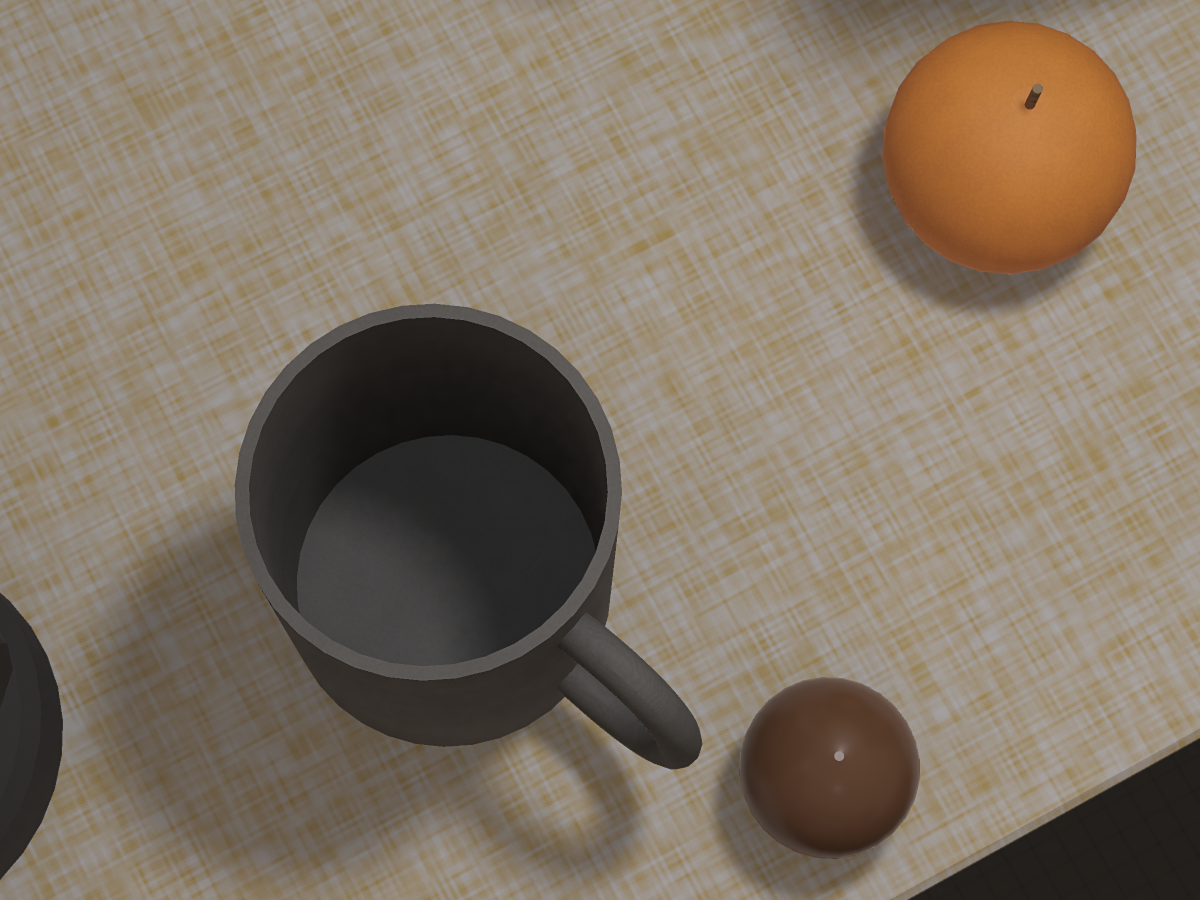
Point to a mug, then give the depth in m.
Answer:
(448,533), 0.628 m

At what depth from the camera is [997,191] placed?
0.60 m

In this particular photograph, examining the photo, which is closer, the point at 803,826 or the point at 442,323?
the point at 442,323

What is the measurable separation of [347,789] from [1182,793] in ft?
2.69

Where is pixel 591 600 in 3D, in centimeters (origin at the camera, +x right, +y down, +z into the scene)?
(-0.2, 3.2, 53.4)

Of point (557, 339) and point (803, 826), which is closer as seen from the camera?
point (803, 826)

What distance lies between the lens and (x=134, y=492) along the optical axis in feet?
2.08

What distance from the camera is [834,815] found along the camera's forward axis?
1.897 feet

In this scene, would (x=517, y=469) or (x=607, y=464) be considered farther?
(x=517, y=469)

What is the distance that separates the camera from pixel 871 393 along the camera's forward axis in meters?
0.64

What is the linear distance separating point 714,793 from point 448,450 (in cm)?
10.8

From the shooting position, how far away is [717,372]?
25.33 inches

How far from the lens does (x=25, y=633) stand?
59.8 centimetres

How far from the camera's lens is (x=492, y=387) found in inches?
22.95

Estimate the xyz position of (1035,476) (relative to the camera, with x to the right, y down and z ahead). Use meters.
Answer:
(0.111, 0.007, 0.638)

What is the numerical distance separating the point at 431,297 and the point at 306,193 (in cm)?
4.3

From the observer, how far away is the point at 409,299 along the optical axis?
0.65 m

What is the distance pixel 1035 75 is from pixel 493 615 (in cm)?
18.6
